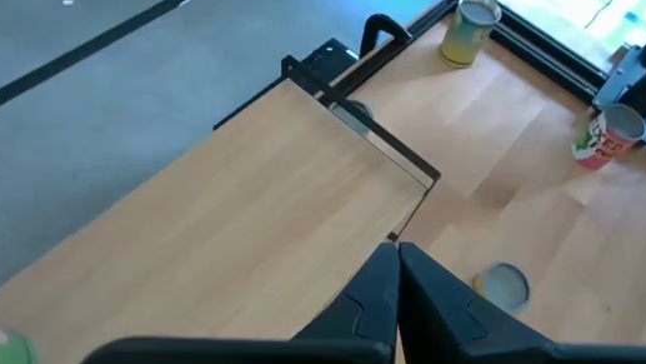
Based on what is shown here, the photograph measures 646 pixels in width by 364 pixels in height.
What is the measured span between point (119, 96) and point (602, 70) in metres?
1.636

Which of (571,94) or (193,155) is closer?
(193,155)

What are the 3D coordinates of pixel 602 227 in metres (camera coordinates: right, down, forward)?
(0.417, 0.067, 0.566)

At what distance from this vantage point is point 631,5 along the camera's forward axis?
1814 millimetres

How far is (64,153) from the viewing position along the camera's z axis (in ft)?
5.020

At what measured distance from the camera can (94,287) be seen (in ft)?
1.116

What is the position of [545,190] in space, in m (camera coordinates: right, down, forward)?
(0.339, 0.013, 0.588)

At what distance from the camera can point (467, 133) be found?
2.060 ft

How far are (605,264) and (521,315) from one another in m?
0.161

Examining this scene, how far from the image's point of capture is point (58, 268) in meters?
0.345

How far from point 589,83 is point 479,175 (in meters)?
0.304

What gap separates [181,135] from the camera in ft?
5.233

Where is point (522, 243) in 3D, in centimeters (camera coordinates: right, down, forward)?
(28.1, 8.6, 54.4)

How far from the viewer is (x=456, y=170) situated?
0.593 m

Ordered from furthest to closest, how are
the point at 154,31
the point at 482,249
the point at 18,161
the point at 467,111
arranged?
the point at 154,31 > the point at 18,161 > the point at 467,111 > the point at 482,249

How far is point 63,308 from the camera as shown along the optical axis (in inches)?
13.03

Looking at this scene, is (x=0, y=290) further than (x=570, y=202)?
No

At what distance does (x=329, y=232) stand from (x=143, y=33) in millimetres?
1801

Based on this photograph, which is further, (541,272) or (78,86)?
(78,86)

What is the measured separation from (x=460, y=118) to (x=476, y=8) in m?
0.174

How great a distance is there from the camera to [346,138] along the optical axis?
1.402 feet

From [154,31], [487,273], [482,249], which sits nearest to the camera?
[487,273]

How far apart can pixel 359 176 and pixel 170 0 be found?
6.267 feet
